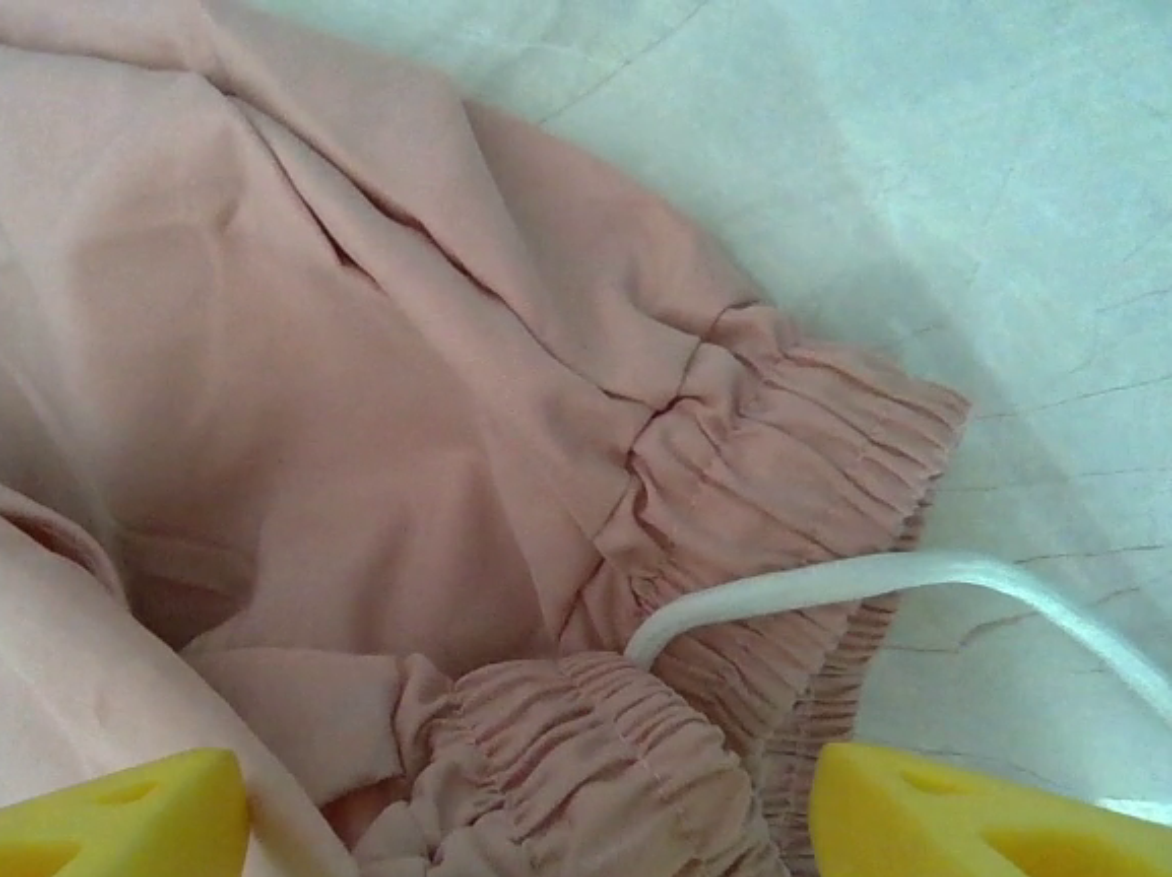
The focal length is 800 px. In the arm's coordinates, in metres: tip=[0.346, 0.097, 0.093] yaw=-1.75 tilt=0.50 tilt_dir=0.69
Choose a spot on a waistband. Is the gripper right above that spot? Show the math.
Waistband: at (748, 469)
Where the gripper would land: (601, 694)
Error right in the image ≈ 0.019 m
Error up in the image ≈ 0.033 m
Image right, in the arm's axes = (cos(yaw), sin(yaw)) = (cos(-1.75), sin(-1.75)) = (-0.178, -0.984)
Image up, in the arm's axes = (-sin(yaw), cos(yaw)) = (0.984, -0.178)
Move = error right × image right + error up × image up = 0.019 × (-0.178, -0.984) + 0.033 × (0.984, -0.178) = (0.029, -0.025) m
Goal = tip + move = (0.346, 0.097) + (0.029, -0.025) = (0.375, 0.072) m
Distance to move = √(0.029² + (-0.025)²) = 0.038 m
Lined up (within 0.02 m)? 0.038 ≥ 0.02, so no
